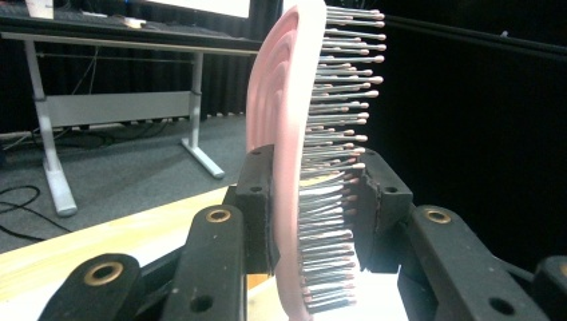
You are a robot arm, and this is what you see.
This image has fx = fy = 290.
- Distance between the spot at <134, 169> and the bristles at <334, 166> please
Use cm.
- Approximately 172.4 cm.
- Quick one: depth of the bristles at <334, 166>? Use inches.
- Approximately 3.7 in.
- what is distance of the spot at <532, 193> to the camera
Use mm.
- Approximately 919 mm.
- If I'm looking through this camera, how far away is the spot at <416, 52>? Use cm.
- Approximately 112.7 cm.
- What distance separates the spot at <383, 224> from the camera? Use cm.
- Approximately 7.8 cm.
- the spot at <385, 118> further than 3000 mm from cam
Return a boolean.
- False
